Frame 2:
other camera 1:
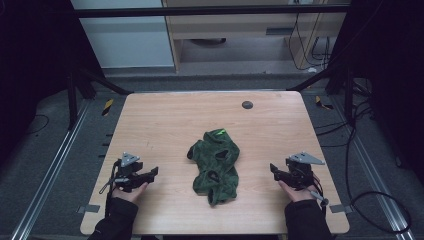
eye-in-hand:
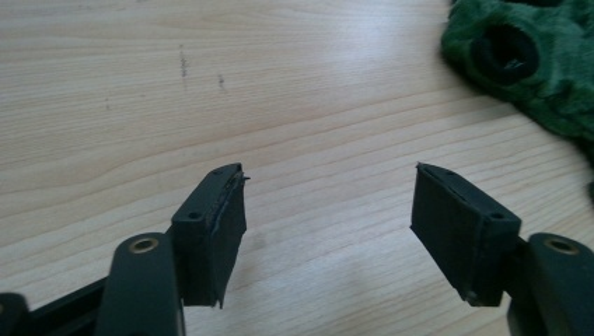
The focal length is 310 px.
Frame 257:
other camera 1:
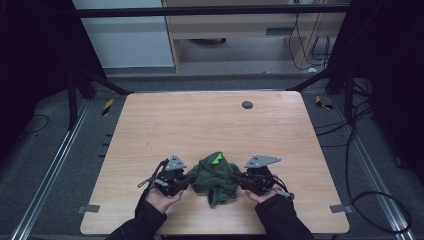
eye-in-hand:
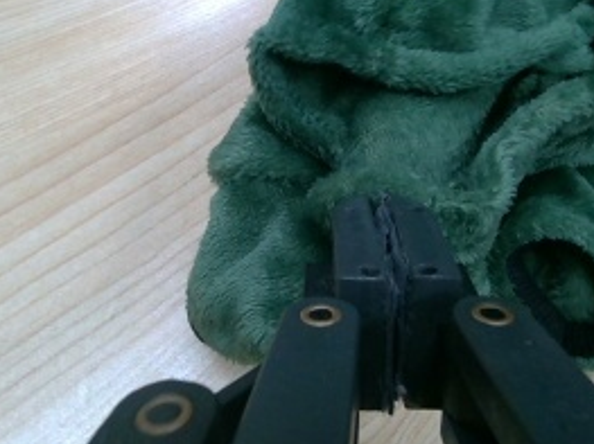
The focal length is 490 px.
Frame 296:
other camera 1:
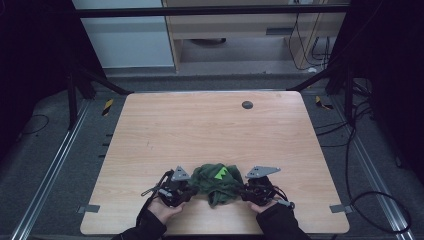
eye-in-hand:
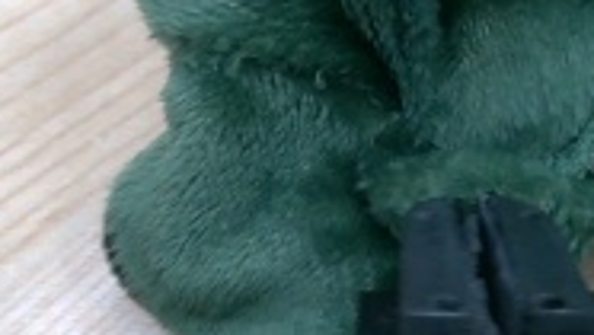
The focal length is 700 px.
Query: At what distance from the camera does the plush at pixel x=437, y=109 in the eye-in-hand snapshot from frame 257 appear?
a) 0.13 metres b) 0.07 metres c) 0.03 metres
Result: a
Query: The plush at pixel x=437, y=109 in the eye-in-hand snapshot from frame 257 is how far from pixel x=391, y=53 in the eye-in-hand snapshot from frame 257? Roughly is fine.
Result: 0.02 metres.
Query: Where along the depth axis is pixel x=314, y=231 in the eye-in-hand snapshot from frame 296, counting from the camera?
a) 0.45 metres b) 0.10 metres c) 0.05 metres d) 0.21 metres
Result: b
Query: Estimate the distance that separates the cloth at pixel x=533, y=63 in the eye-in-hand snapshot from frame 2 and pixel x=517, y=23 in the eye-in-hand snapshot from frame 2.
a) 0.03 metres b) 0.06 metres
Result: a
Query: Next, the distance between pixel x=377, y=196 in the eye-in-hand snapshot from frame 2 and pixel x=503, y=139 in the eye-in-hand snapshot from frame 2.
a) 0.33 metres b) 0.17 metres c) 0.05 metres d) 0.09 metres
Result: d
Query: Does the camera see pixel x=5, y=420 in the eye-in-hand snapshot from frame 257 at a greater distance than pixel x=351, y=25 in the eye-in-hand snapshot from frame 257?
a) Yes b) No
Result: a
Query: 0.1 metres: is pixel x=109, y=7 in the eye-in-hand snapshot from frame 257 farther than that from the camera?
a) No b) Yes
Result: b
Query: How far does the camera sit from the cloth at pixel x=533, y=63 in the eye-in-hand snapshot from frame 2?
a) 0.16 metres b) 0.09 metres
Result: a
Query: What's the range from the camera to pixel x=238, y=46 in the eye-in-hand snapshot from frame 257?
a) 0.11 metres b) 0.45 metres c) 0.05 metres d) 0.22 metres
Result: d
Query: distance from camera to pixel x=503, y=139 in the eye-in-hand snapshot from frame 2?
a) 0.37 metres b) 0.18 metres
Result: b
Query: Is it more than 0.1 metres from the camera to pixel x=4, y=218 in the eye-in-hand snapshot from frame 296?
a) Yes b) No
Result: a
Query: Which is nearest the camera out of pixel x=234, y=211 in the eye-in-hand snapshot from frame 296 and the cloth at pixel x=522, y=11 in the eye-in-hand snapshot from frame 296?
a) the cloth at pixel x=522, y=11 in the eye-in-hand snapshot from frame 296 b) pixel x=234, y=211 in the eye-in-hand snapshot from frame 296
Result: b
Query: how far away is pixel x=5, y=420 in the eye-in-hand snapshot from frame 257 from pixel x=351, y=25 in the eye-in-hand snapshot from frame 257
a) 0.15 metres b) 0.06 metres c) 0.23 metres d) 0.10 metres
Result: a
